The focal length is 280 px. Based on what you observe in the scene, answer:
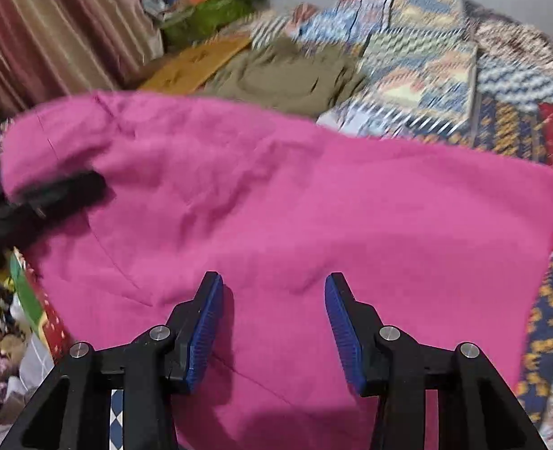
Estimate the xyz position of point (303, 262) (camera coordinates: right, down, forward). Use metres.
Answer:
(0.013, 0.018, 0.134)

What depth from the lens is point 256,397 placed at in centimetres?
10.3

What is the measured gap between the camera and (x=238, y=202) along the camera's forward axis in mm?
159

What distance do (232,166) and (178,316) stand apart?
10.0 centimetres

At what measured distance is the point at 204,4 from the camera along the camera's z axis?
45.26 inches

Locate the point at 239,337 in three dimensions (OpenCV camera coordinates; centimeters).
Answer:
(-1.6, 5.0, 11.6)

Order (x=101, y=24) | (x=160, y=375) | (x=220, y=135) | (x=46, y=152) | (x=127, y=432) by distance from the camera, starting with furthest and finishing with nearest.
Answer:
1. (x=101, y=24)
2. (x=220, y=135)
3. (x=46, y=152)
4. (x=160, y=375)
5. (x=127, y=432)

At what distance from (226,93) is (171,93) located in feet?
1.26

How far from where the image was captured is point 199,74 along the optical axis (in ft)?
2.21

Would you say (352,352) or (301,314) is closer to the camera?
(352,352)

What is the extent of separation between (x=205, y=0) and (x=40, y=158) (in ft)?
5.27

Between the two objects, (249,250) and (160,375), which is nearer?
(160,375)

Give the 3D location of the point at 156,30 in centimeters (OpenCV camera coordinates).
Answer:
(-77.2, -124.4, 135.4)

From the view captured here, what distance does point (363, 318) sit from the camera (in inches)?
3.53

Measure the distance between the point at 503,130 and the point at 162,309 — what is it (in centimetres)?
30.5

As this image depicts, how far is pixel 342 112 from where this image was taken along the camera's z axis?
0.28 m

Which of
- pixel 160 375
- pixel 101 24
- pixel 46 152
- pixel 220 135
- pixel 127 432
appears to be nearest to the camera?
pixel 127 432

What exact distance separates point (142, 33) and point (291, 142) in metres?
1.82

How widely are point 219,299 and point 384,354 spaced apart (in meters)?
0.07

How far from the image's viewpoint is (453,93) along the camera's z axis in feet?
0.73

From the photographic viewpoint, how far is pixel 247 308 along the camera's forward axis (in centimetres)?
12.4

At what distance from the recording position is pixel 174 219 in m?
0.15

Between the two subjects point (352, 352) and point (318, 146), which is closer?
point (352, 352)
